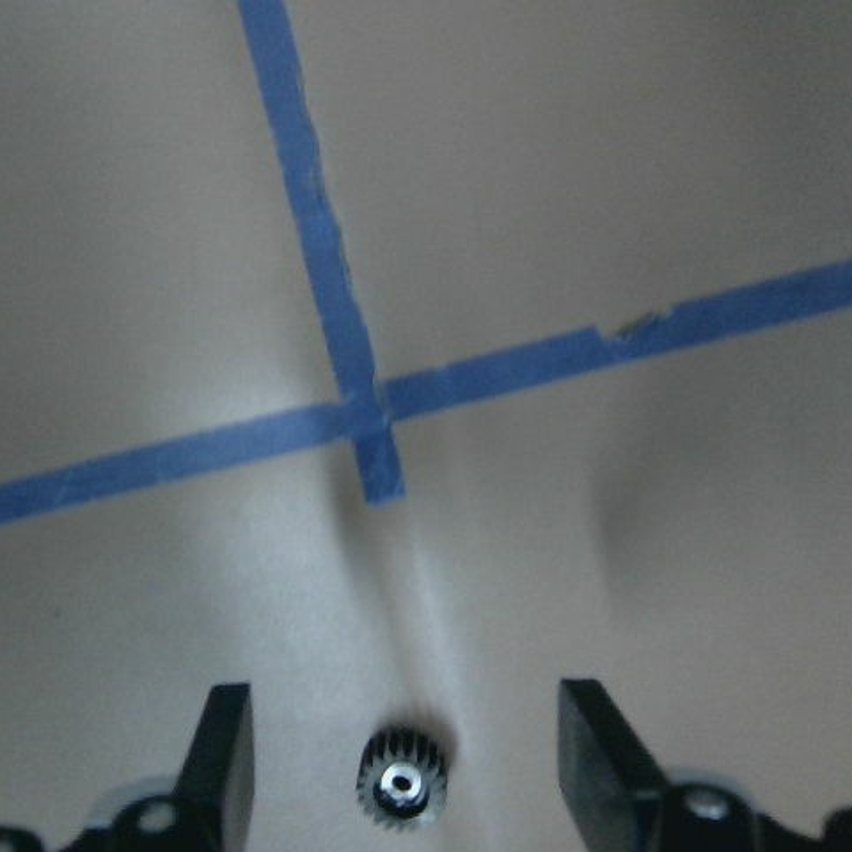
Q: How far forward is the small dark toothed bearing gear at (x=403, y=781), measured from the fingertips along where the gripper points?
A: 4.3 centimetres
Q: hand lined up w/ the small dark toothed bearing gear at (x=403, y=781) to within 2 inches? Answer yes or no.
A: yes
